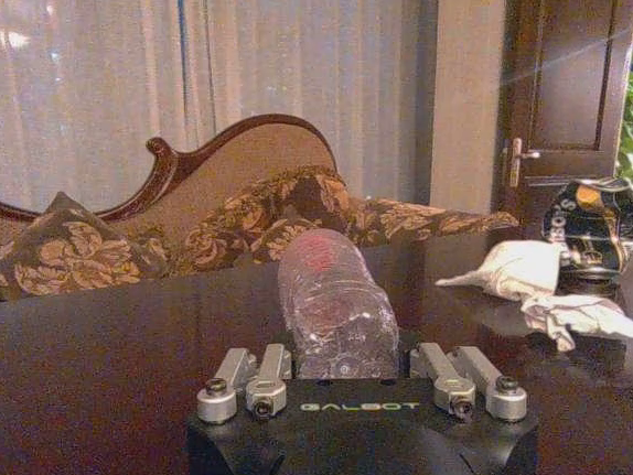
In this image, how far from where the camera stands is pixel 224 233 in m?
1.53

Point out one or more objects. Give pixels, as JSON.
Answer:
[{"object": "bottle", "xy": [333, 316]}]

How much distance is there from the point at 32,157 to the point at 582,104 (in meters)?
2.75

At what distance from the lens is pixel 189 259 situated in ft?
4.81

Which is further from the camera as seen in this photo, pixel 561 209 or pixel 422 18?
pixel 422 18

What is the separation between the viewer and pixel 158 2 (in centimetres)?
212.6

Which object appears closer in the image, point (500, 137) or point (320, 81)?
point (500, 137)

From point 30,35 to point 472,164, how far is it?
2.21 meters

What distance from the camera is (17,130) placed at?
1893 millimetres

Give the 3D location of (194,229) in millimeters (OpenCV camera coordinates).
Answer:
(-426, -27, 1531)

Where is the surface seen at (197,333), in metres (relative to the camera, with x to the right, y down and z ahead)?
(-0.087, 0.071, 0.320)

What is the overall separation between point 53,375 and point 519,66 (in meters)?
2.38

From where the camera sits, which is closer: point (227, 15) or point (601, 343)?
point (601, 343)

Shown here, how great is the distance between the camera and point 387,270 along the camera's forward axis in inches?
19.06

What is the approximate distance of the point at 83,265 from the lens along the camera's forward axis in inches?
47.38

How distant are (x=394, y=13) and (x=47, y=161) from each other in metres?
2.33

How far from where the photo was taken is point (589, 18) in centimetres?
222.7

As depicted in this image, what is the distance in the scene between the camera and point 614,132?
2.45 meters
